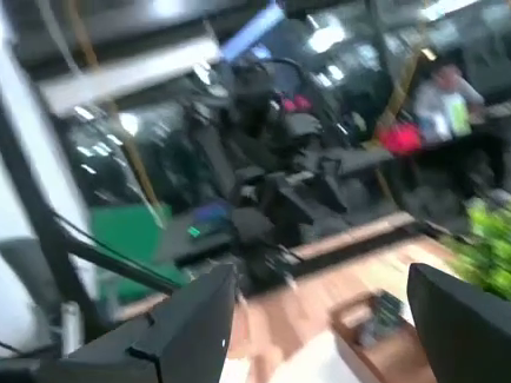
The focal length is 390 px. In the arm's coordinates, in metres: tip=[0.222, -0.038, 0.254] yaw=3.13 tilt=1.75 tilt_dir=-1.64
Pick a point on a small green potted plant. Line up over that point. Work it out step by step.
Small green potted plant: at (509, 258)
Spot straight below the gripper: below the picture
Error right in the picture ≈ 0.173 m
Error up in the picture ≈ 0.265 m
Picture right, in the arm's axes = (cos(yaw), sin(yaw)) = (cos(3.13), sin(3.13)) = (-1.000, 0.012)
Picture up, in the arm's axes = (-sin(yaw), cos(yaw)) = (-0.012, -1.000)
Move = error right * picture right + error up * picture up = 0.173 * (-1.000, 0.012) + 0.265 * (-0.012, -1.000) = (-0.176, -0.263) m
New position = tip + move = (0.222, -0.038) + (-0.176, -0.263) = (0.046, -0.301) m
Length of the move = sqrt((-0.176)^2 + (-0.263)^2) = 0.316 m
Lined up to begin with (within 0.02 m)? 0.316 >= 0.02, so no
